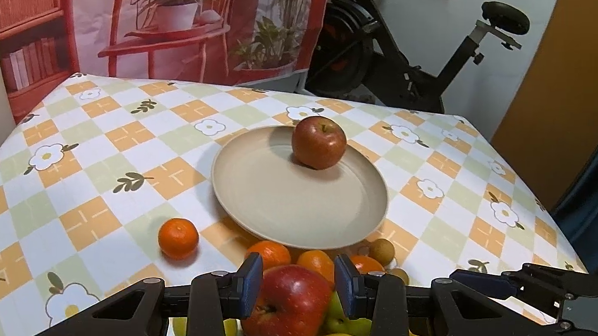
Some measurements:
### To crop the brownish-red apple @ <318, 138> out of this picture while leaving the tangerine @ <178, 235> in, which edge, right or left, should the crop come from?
Right.

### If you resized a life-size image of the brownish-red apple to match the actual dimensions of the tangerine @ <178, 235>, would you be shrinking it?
Yes.

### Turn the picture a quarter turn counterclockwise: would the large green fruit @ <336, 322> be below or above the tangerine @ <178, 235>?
Above.

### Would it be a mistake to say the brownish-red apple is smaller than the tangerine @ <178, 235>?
Yes.

